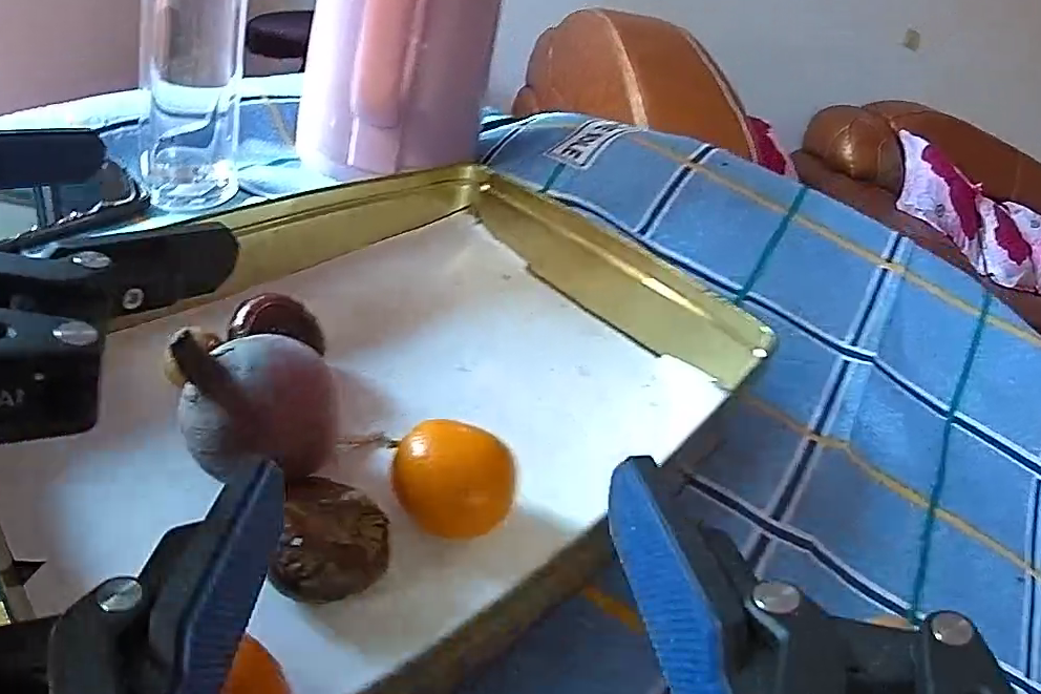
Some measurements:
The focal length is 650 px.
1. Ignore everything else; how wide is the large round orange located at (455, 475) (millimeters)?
38
